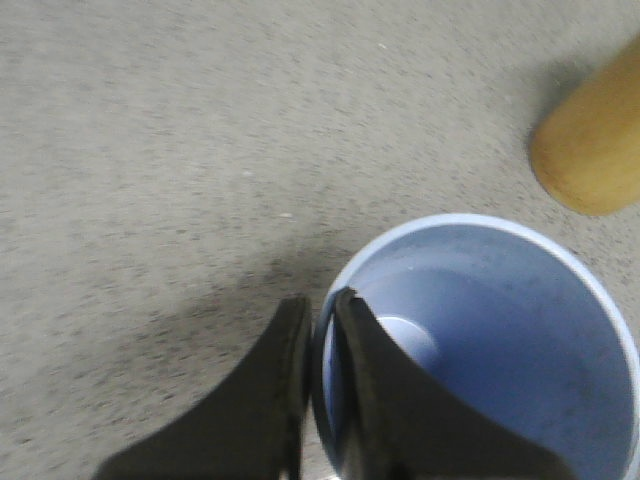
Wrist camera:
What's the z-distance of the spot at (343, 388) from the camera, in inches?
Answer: I'd estimate 4.0 inches.
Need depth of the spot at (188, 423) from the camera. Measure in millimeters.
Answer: Roughly 68 millimeters from the viewpoint.
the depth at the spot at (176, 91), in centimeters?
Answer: The spot at (176, 91) sits about 31.2 centimeters away.
